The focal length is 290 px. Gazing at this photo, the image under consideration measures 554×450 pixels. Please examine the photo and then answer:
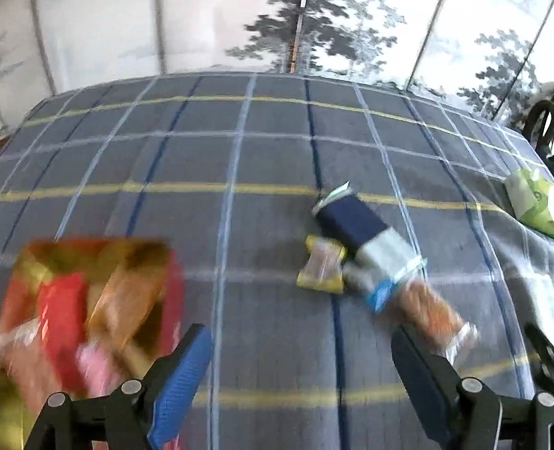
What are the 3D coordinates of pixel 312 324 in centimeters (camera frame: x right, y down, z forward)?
(2.9, 8.5, 23.3)

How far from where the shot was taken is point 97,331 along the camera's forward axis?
0.19m

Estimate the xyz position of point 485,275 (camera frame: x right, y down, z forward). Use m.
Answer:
(0.247, 0.055, 0.273)

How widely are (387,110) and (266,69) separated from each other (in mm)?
626

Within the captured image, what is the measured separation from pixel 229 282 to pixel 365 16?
998mm

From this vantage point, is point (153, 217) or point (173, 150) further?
point (173, 150)

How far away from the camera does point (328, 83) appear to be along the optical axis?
52.5cm

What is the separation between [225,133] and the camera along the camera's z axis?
0.39m

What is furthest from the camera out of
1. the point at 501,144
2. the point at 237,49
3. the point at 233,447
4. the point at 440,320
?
the point at 237,49

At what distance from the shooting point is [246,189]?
1.063 feet

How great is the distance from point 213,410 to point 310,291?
13.3 centimetres

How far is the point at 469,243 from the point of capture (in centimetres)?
30.1

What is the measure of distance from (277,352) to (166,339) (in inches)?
3.55

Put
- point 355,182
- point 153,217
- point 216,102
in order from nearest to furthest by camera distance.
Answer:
point 153,217
point 355,182
point 216,102

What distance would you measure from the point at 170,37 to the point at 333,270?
3.378ft

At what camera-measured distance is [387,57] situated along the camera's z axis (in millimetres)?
909

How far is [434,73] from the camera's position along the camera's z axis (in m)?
0.95

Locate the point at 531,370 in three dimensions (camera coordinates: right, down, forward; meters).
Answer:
(0.287, 0.159, 0.197)

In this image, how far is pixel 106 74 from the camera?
874 mm

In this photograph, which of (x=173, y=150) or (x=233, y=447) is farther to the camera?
(x=173, y=150)

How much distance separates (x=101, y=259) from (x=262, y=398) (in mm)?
192

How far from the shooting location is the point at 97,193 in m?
0.31

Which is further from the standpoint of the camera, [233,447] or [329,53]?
[329,53]
